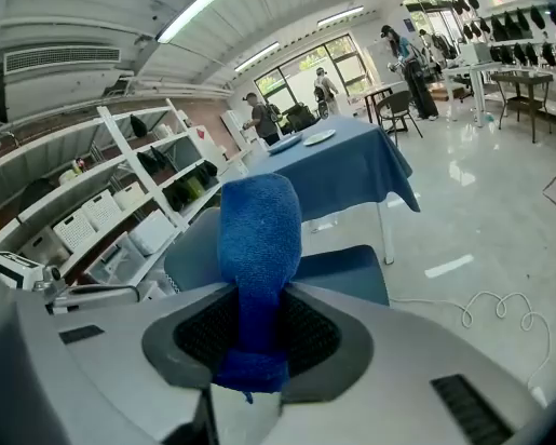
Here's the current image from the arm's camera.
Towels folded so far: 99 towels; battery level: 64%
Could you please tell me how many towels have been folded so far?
So far, 99 towels have been folded.
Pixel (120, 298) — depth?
It's about 14 cm away.
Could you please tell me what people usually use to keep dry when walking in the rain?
An umbrella or a raincoat.
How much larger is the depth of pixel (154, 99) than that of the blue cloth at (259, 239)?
Pixel (154, 99) is 183 cm farther back.
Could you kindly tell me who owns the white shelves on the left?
The photo can't show that.
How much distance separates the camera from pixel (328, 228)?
It's 142 cm away.
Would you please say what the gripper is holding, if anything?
The gripper seems to be holding a fuzzy blue cloth, perhaps a towel.
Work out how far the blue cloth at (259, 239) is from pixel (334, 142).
I'd say 58 cm.
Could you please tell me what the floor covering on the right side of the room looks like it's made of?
It looks like a smooth, shiny hard material, possibly polished concrete or a glossy coating.
